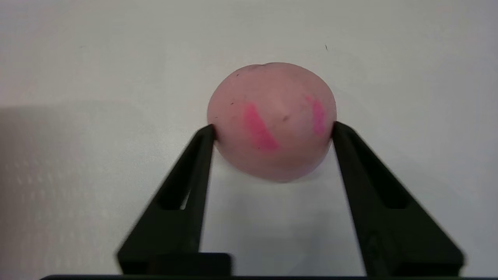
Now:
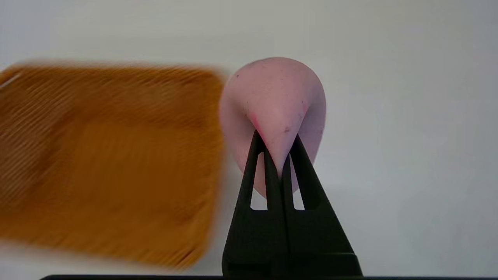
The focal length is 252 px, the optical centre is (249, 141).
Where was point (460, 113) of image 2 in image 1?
[435, 38]
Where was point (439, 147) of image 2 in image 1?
[407, 108]
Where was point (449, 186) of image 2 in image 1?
[429, 180]
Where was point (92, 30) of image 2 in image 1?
out of view
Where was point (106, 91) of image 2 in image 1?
out of view
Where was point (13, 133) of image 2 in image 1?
out of view
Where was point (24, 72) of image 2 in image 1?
out of view
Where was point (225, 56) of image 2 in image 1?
out of view
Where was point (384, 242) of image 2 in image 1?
out of view
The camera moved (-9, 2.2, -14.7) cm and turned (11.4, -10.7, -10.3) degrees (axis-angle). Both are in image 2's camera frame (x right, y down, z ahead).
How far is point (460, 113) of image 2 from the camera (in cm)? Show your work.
Match in image 1: (435, 38)
Lens distortion: small
With the camera's turn undone = (435, 38) rotated by (-11.4, 10.7, 10.3) degrees = (521, 122)
Parallax in x = 521 - 460 = 61 px
Pixels from centre = 521 - 249 = 272 px
Depth = (focal length × move right - pixels from centre × move ahead) / parallax = (252 × (-9) - 272 × (-14.7)) / 61 = (-2268 - (-3998.4)) / 61 = 1730.4 / 61 = 28.4 cm
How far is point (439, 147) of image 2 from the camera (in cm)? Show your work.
Match in image 1: (407, 108)
Lens distortion: small
With the camera's turn undone = (407, 108) rotated by (-11.4, 10.7, 10.3) degrees = (483, 195)
Parallax in y = 195 - 147 = 48 px
Pixels from centre = 195 - 141 = 54 px
Depth = (focal length × move down - pixels from centre × move ahead) / parallax = (252 × 2.2 - 54 × (-14.7)) / 48 = (554.4 - (-793.8)) / 48 = 1348.2 / 48 = 28.1 cm
